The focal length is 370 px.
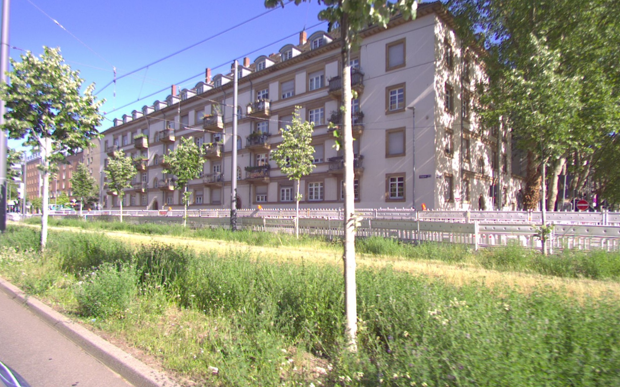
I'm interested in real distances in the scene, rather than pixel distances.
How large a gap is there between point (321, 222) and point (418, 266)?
7591mm

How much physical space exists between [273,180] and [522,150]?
27.5 metres

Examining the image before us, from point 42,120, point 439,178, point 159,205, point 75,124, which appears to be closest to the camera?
point 42,120

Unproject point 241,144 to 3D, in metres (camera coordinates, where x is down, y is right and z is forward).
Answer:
(-5.03, -7.25, 39.24)

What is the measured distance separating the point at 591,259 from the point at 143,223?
28386 mm

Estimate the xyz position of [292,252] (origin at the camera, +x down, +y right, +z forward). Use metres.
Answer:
(2.21, -0.68, 14.31)

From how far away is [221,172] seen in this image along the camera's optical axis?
41.5 metres

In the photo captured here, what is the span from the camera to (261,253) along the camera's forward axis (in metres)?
13.5

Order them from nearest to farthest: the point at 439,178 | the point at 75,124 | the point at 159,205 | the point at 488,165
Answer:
the point at 75,124 < the point at 439,178 < the point at 488,165 < the point at 159,205

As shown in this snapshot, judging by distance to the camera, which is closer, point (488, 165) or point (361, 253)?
point (361, 253)

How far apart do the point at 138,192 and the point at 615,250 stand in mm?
54963

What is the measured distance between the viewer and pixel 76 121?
1080cm

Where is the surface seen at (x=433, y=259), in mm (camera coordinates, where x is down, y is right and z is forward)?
(1935, 3711, 11126)

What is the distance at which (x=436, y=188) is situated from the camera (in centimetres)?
2498

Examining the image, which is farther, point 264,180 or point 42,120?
point 264,180

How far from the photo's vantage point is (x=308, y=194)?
32.8m

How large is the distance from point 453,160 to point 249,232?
1709cm

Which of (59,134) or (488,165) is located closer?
(59,134)

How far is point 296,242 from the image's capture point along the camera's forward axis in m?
16.3

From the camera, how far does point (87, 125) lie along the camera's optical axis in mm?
10204

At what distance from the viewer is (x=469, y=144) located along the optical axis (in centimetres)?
2991

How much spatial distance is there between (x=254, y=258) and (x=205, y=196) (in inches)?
1333

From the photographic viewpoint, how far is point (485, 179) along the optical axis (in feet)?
107
